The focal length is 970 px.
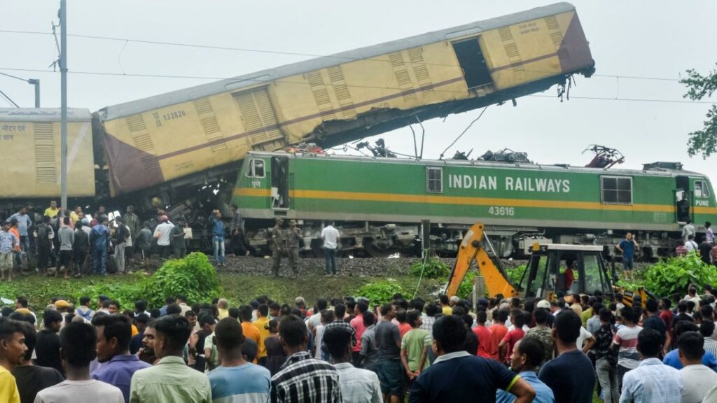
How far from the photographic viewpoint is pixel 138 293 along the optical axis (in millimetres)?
18547

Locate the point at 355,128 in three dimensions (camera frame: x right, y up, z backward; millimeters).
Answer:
(-88, 2044, -27031)

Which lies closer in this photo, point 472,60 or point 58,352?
point 58,352

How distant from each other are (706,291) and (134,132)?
14447 mm

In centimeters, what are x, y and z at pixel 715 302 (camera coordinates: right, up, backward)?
(527, -149, -1426)

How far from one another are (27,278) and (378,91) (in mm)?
10891

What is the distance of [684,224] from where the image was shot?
100 ft

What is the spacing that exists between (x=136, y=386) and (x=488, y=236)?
2302 centimetres

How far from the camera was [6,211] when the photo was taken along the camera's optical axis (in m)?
24.0

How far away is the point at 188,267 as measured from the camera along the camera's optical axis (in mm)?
19109

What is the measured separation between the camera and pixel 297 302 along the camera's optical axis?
12953mm

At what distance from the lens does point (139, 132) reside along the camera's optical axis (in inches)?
960

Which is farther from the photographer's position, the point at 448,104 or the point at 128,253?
the point at 448,104

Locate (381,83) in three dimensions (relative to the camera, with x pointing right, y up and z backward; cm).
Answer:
(65, 326, -2672)

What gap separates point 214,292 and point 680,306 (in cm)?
961

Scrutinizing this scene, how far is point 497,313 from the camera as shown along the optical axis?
36.7 feet

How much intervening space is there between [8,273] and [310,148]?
28.9 feet

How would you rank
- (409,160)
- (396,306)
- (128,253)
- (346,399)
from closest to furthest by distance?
(346,399), (396,306), (128,253), (409,160)

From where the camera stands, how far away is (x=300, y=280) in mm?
21609

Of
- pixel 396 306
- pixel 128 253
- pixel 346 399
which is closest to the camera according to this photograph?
pixel 346 399

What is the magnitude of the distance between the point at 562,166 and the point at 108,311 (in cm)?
2010

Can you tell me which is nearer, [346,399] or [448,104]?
[346,399]

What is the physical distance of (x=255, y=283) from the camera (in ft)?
68.5
